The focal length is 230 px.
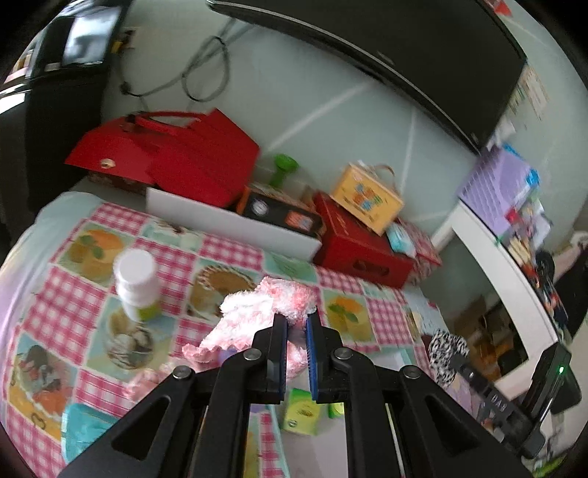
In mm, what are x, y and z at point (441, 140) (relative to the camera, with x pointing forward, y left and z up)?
(603, -529, 401)

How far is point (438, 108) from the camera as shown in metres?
0.408

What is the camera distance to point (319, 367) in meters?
0.072

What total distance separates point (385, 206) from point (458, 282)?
0.991 meters

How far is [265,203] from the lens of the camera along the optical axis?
443mm

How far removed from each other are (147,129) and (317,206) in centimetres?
55.0

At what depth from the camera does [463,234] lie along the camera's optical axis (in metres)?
0.670

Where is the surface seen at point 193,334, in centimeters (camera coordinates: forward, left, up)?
(27.3, 13.6, -11.1)

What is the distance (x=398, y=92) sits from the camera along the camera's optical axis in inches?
17.22

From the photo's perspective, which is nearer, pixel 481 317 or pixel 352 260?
pixel 352 260

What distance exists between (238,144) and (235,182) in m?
0.162

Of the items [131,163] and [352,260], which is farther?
[352,260]

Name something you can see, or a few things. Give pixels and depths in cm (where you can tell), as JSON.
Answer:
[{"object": "scrunchie", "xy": [446, 353], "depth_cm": 19.3}, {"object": "white bottle", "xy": [136, 287], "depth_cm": 19.0}, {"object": "checked tablecloth", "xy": [73, 305]}, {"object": "yellow box", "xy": [365, 199], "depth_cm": 62.4}, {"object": "long white tray", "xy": [228, 221], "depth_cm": 44.5}]

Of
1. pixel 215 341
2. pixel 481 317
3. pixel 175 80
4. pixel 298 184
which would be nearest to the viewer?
pixel 215 341

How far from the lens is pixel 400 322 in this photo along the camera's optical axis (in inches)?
18.76

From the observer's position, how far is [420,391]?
0.174 ft

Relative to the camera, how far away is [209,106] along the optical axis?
1.731 ft

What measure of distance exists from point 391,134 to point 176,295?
73.5 centimetres
